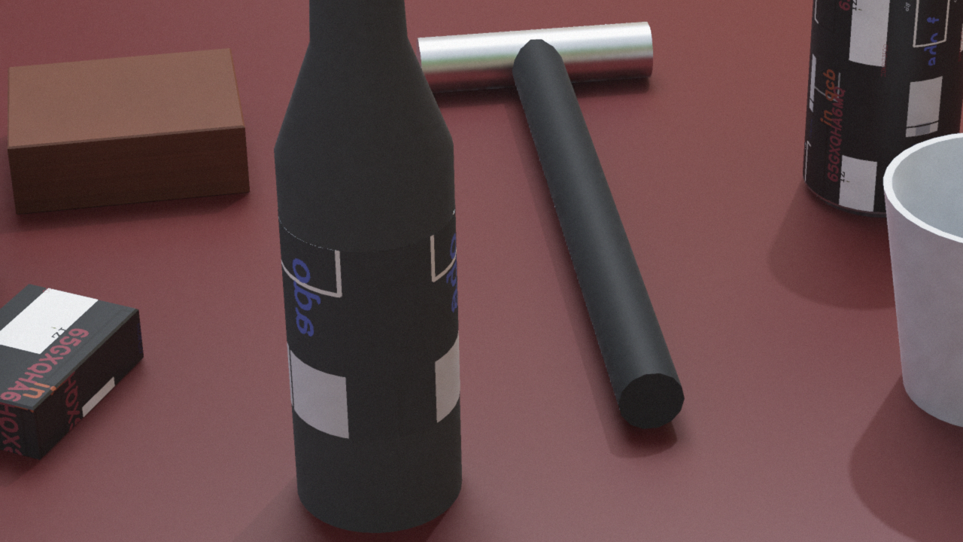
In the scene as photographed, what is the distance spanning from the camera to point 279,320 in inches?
37.93

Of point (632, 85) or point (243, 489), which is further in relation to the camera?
point (632, 85)

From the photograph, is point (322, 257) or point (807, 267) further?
point (807, 267)

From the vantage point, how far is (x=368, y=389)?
0.810 metres

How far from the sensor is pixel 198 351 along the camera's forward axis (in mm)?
944

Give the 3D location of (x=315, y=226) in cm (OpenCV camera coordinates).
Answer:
(-5.4, -1.5, 78.2)

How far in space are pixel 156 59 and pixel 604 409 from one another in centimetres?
31.1

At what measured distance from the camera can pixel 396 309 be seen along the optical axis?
79.6cm

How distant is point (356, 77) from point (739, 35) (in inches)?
17.97

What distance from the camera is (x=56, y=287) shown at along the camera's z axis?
3.243ft

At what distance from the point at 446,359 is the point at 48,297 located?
196mm

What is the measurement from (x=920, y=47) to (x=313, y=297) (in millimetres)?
316

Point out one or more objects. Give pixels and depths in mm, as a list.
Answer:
- hammer (578,183): 1005 mm

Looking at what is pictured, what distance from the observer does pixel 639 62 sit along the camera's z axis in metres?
1.130

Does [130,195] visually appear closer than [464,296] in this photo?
No

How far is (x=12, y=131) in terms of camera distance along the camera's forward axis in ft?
3.399

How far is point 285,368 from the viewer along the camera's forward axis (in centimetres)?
93.3

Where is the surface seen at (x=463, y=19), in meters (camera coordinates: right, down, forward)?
(-0.009, -0.127, 1.205)
